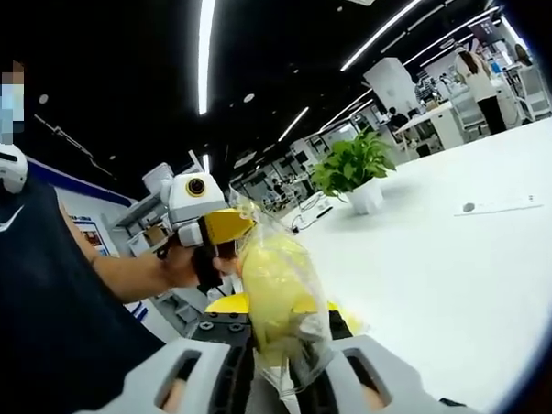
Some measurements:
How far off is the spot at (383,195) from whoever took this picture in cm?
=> About 80 centimeters
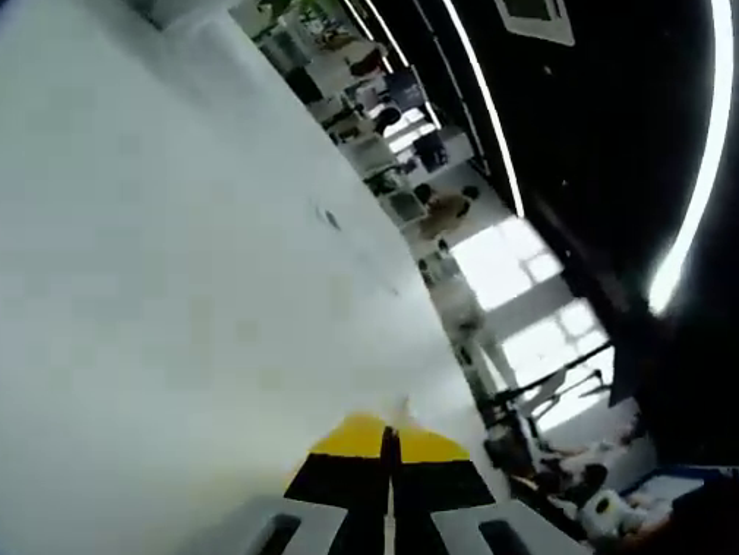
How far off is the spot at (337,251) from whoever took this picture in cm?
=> About 50 centimeters
